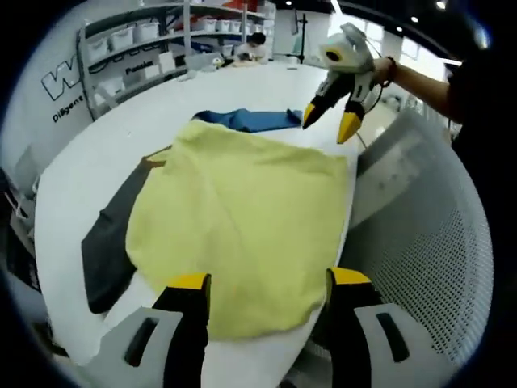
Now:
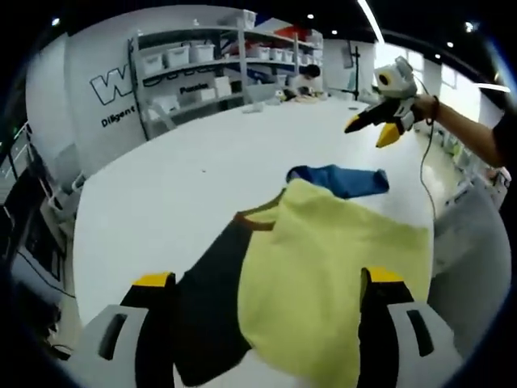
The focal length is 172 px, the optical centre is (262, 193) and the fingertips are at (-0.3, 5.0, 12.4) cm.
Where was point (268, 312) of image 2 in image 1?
[150, 230]
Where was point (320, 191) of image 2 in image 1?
[212, 126]
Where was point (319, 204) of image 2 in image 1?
[208, 136]
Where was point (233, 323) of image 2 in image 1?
[122, 245]
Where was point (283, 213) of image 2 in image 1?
[175, 149]
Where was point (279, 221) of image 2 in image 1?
[171, 155]
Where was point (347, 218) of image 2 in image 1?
[238, 146]
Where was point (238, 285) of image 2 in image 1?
[132, 212]
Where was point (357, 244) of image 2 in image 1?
[247, 167]
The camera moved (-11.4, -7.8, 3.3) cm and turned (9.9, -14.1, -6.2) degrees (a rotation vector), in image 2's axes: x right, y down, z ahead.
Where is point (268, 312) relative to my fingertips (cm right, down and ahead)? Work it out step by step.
In image 1: (150, 230)
Lens distortion: too large to triangulate
Estimated depth ≈ 18.1 cm
Right of the camera ≈ 0.8 cm
Down from the camera ≈ 15.1 cm
From the fingertips = (right, down, depth) - fingertips = (0.8, 15.1, 18.1) - (-0.3, 5.0, 12.4) = (1.1, 10.1, 5.7) cm
Between the fingers? no
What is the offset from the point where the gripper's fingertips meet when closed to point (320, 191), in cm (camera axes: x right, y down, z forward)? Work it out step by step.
In image 1: (212, 126)
Lens distortion: too large to triangulate
Estimated depth ≈ 30.8 cm
Right of the camera ≈ 10.9 cm
Down from the camera ≈ -0.3 cm
From the fingertips = (right, down, depth) - fingertips = (10.9, -0.3, 30.8) - (-0.3, 5.0, 12.4) = (11.2, -5.3, 18.4) cm
Between the fingers? no
